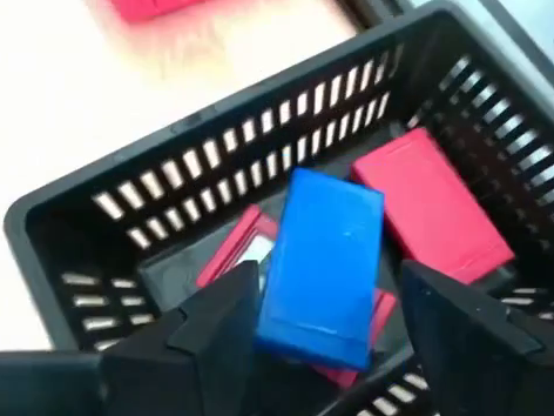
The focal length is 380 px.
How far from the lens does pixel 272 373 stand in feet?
0.416

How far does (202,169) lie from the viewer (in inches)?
4.59

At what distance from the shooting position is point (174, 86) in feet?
0.543

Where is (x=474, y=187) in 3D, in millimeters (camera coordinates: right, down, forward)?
(77, -8, 145)

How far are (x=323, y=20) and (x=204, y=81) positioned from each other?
0.065 meters

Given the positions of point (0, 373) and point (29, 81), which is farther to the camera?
point (29, 81)

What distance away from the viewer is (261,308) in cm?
10.5

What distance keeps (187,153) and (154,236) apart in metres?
0.035

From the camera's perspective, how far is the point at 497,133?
0.419 feet

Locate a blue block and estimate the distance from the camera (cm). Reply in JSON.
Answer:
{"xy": [319, 267], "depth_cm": 10.9}

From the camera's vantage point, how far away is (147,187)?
11.0 cm

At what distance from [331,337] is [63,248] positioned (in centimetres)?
7.4

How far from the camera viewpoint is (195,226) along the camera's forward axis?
0.139 metres

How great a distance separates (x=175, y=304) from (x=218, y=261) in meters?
0.025

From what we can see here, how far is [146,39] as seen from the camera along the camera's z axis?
17.3 cm

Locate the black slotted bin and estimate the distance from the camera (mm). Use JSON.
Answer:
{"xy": [90, 220], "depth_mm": 108}

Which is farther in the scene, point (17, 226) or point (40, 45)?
point (40, 45)

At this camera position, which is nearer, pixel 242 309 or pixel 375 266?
pixel 242 309

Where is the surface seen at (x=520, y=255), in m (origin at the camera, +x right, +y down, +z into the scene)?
(0.092, 0.018, 0.140)
